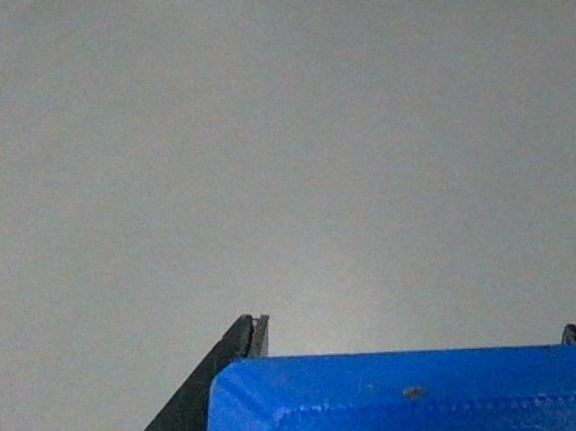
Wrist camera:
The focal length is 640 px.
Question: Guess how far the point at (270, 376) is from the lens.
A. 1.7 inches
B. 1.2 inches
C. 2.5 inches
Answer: C

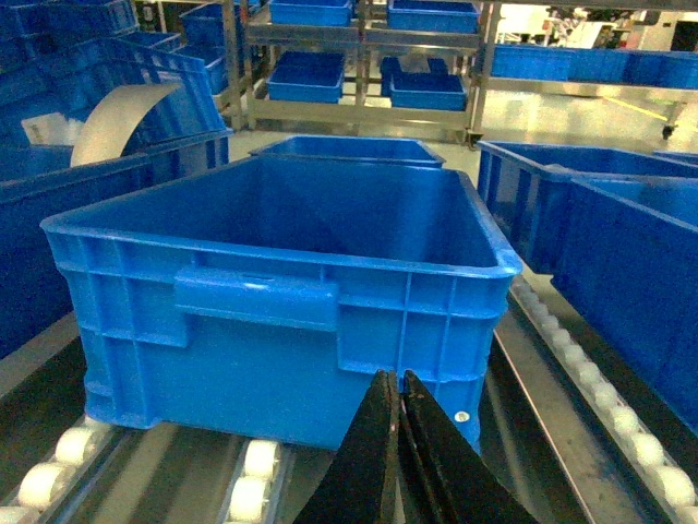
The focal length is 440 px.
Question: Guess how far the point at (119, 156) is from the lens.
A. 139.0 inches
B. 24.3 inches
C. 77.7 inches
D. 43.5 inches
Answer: B

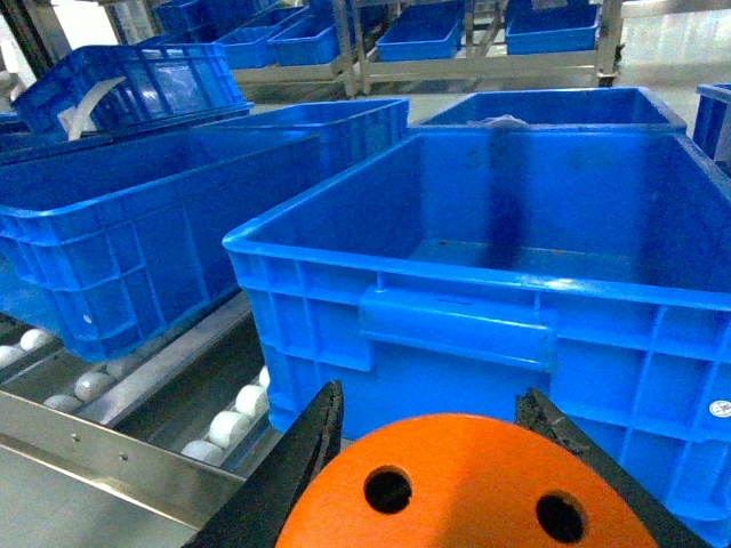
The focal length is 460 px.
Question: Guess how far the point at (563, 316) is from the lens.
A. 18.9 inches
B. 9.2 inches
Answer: B

